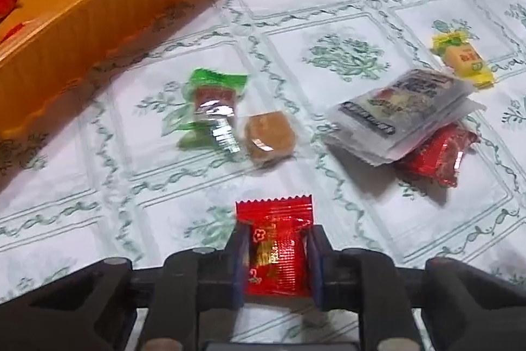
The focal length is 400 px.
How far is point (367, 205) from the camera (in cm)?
19.0
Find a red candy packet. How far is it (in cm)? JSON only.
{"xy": [276, 249], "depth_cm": 15.1}
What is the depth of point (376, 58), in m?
0.252
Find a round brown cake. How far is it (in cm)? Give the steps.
Location: (267, 133)
Edge pixels: (245, 147), (292, 127)
Size in the image = √((292 − 245)² + (147 − 127)²) = 51 px
True size ≈ 2.5 cm
Distance = focal length × true size ÷ size in the image = 400 × 2.5 ÷ 51 = 19.6 cm
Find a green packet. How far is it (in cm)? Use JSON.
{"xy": [212, 105], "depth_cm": 20.2}
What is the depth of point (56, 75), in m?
0.199
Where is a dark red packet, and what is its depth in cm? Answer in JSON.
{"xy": [437, 154], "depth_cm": 19.5}
